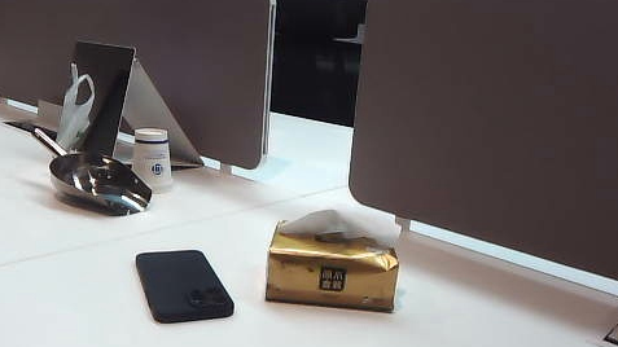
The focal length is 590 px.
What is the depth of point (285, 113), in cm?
207.7
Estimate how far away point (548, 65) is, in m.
0.69
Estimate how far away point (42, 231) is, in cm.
77.4
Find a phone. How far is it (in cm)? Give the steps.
Position in the image: (184, 290)
Edge pixels: (144, 289), (220, 281)
Size in pixels = √((220 − 144)² + (289 − 281)²) = 76 px
True size ≈ 8.0 cm
Distance from the camera = focal length × true size / size in pixels = 590 × 8.0 / 76 = 62.1 cm
